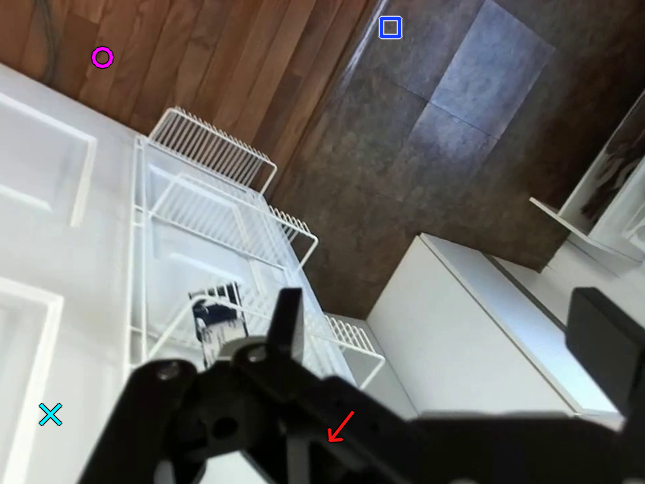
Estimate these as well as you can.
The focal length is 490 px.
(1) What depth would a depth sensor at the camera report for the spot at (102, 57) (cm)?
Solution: 114.0 cm
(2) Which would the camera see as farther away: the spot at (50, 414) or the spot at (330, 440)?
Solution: the spot at (50, 414)
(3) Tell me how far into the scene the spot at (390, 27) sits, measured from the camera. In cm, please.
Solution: 125.7 cm
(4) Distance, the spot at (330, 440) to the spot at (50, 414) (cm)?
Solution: 48.8 cm
